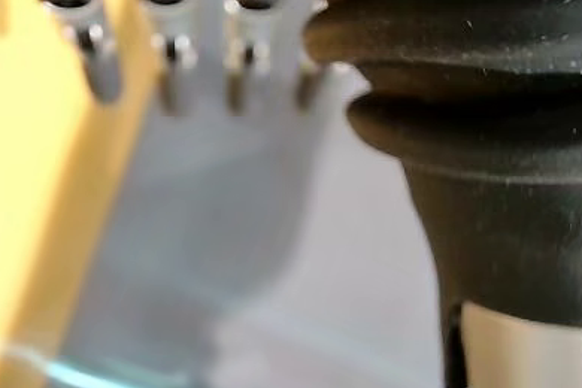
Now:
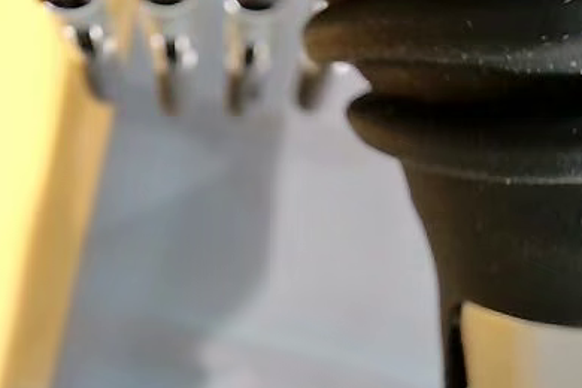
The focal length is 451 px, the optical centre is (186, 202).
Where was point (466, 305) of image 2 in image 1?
on the gripper
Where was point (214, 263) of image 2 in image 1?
[240, 241]
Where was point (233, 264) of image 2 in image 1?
[260, 245]
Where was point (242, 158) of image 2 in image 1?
[284, 136]
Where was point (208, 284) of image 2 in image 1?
[231, 261]
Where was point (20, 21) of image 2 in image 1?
out of view
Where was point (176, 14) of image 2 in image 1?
on the gripper
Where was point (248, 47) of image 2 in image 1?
on the gripper
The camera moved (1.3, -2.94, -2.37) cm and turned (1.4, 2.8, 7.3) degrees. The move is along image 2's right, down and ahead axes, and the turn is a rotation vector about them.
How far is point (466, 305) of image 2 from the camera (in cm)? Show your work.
In image 1: it moves with the camera, so can't triangulate
Depth ~ 5.9 cm
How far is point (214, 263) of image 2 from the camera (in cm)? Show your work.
In image 1: (240, 241)
Lens distortion: small
With the camera's turn undone = (240, 241) rotated by (-1.4, -2.8, -7.3) degrees = (223, 246)
Shift in y = 246 - 263 = -17 px
Pixels from centre = 246 - 202 = 44 px
Depth = (focal length * move down - pixels from centre * move ahead) / shift = (451 * (-2.94) - 44 * (-2.37)) / (-17) = (-1325.94 - (-104.28)) / (-17) = -1221.66 / (-17) = 71.9 cm
